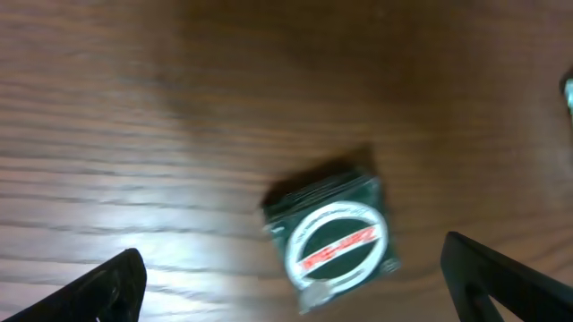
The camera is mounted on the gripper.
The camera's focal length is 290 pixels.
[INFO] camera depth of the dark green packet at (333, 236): 154 mm
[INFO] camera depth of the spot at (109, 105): 135 mm
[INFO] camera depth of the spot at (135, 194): 148 mm
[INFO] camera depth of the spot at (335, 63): 154 mm
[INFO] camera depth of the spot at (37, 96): 128 mm
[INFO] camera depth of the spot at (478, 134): 187 mm
